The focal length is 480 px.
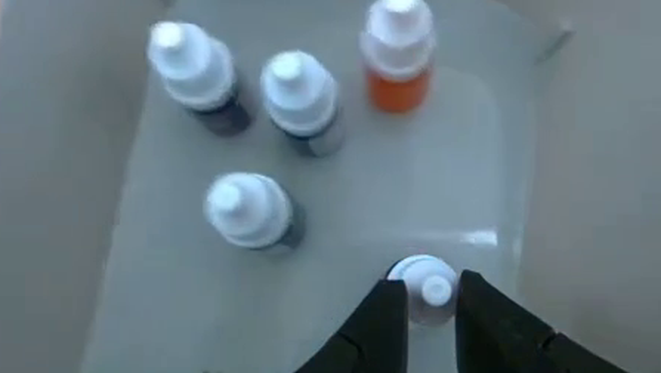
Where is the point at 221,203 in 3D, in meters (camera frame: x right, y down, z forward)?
(-0.023, 0.004, 0.103)

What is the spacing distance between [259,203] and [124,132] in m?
0.060

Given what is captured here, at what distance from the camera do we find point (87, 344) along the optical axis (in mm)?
133

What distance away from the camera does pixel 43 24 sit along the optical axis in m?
0.113

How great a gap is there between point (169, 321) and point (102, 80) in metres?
0.067

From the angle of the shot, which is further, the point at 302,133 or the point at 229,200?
the point at 302,133

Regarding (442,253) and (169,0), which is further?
(169,0)

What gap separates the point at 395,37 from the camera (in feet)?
0.358

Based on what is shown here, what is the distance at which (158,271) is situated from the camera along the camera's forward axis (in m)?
0.139

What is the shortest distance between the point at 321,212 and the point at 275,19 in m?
0.063

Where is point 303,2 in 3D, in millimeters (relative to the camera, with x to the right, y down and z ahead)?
(-8, -58, 156)

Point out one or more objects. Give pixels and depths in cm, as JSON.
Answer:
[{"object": "tray", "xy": [633, 163], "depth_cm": 9.7}]

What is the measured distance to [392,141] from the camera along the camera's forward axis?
0.144 m

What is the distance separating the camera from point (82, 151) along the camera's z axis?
0.126 m

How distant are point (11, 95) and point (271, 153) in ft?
0.207

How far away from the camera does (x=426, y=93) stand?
0.143 metres

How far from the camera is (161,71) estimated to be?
0.114m

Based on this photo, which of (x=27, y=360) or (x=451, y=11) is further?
(x=451, y=11)
